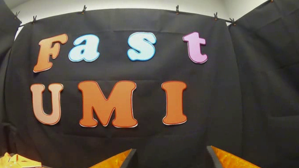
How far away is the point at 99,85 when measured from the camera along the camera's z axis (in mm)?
866

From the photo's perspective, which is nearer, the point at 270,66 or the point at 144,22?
the point at 270,66

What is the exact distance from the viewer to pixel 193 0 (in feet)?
5.35

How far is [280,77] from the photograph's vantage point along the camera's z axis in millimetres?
642

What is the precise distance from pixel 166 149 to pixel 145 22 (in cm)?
105.9

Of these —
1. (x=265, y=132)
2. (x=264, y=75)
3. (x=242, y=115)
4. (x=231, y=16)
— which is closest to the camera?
(x=265, y=132)

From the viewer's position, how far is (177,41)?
1.01 metres

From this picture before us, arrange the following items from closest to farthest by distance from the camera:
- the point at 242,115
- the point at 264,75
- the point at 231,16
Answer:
1. the point at 264,75
2. the point at 242,115
3. the point at 231,16

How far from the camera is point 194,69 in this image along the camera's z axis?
96.9 cm

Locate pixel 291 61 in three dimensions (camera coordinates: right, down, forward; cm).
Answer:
(89.5, -18.1, 55.4)

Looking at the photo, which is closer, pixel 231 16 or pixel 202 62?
pixel 202 62

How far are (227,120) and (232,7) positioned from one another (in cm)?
187.5

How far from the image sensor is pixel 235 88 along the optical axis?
97.1cm

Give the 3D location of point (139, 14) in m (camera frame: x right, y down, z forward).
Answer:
(-0.104, -0.649, 1.034)

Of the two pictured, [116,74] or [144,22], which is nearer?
[116,74]

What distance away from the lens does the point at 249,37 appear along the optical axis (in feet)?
3.05

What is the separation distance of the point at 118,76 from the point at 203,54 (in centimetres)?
65.4

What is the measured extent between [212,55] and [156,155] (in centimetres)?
93.0

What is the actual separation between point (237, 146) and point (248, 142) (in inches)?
4.86

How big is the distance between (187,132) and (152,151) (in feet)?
0.89

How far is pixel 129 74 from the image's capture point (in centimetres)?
90.5

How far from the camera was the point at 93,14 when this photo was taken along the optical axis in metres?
0.99

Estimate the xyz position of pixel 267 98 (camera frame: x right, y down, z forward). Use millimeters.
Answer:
(793, 109, 715)
